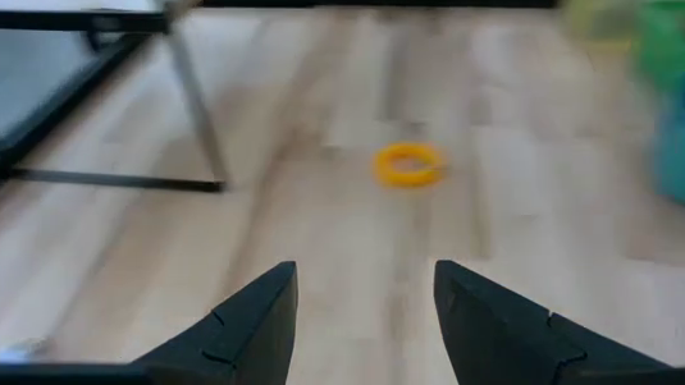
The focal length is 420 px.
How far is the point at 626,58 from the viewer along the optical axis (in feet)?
1.531

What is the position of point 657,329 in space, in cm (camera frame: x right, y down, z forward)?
(18.3, 8.0, 24.2)

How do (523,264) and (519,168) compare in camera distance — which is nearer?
(523,264)

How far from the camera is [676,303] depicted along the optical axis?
25.3 cm

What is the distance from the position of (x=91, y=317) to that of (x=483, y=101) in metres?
0.377

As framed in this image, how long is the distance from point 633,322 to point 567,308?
1.40 inches

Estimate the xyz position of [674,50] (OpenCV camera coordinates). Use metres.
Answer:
(0.298, -0.128, 0.382)

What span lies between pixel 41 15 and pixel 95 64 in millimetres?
256

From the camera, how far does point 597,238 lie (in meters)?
0.291

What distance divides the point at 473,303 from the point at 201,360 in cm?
5.3

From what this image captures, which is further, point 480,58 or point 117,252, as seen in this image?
point 480,58

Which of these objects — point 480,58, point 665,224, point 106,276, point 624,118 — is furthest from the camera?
point 480,58

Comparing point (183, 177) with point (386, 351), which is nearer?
point (386, 351)

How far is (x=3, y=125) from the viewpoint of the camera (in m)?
0.378

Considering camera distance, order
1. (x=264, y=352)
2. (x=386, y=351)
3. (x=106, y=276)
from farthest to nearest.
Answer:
(x=106, y=276), (x=386, y=351), (x=264, y=352)

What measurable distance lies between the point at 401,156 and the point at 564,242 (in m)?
0.140

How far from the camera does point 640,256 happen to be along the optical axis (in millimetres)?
279

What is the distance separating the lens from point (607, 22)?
46.5cm

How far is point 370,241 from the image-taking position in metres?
0.293

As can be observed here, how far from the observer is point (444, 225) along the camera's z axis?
302 millimetres

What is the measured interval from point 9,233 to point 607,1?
60.0cm

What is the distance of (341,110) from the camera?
1.345 ft

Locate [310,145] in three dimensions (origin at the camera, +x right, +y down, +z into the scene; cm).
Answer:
(-2.9, -4.2, 37.3)
